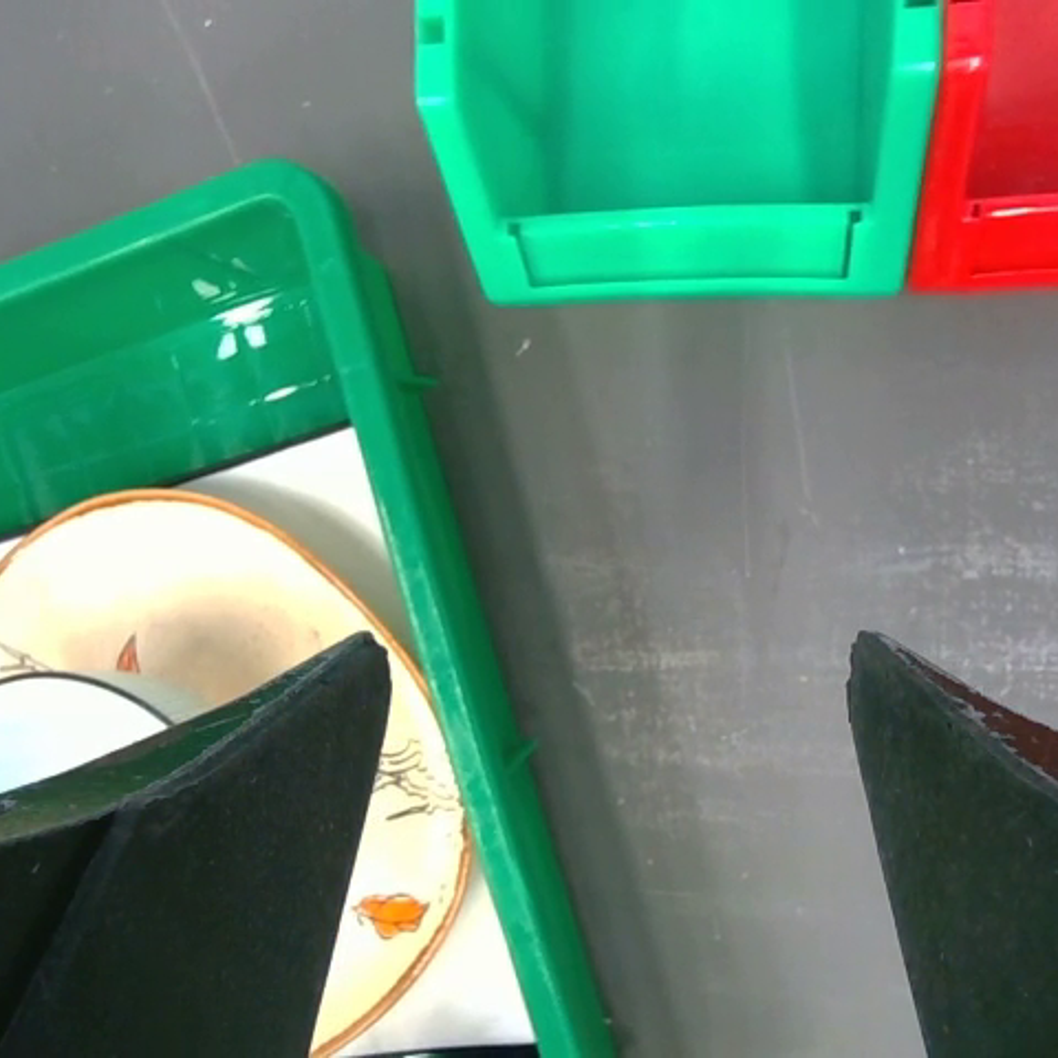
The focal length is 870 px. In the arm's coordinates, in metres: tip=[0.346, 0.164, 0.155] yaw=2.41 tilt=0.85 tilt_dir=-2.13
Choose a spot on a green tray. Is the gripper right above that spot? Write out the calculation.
Green tray: at (430, 574)
Spot straight below the gripper: (700, 580)
Error right in the image: about -0.068 m
Error up in the image: about 0.006 m
Image right, in the arm's axes = (cos(yaw), sin(yaw)) = (cos(2.41), sin(2.41)) = (-0.744, 0.668)
Image up, in the arm's axes = (-sin(yaw), cos(yaw)) = (-0.668, -0.744)
Move = error right * image right + error up * image up = -0.068 * (-0.744, 0.668) + 0.006 * (-0.668, -0.744) = (0.047, -0.050) m
New position = tip + move = (0.346, 0.164) + (0.047, -0.050) = (0.393, 0.114) m
Length of the move = sqrt(0.047^2 + (-0.050)^2) = 0.069 m
Lined up (within 0.02 m)? 0.069 >= 0.02, so no
